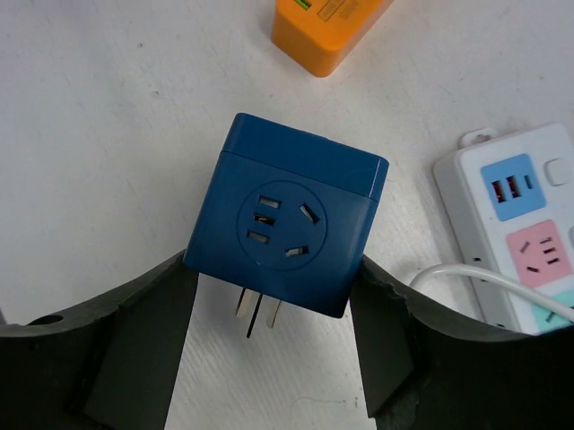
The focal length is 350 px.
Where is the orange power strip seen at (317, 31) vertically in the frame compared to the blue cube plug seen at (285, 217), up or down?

Up.

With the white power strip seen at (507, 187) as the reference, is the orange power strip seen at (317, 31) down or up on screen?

Up.

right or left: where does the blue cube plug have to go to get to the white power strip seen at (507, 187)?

Right.

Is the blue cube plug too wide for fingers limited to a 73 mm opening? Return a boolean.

False

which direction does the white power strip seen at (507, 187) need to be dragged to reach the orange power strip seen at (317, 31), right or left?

Left.

